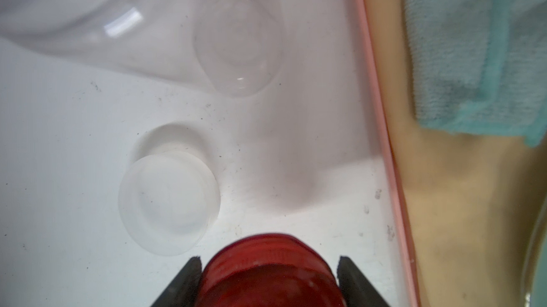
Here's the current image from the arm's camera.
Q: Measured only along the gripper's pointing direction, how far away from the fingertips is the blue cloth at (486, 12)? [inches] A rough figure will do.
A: Close to 2 in.
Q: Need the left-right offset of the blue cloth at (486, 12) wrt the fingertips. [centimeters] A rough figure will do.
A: My estimate is 10 cm right.
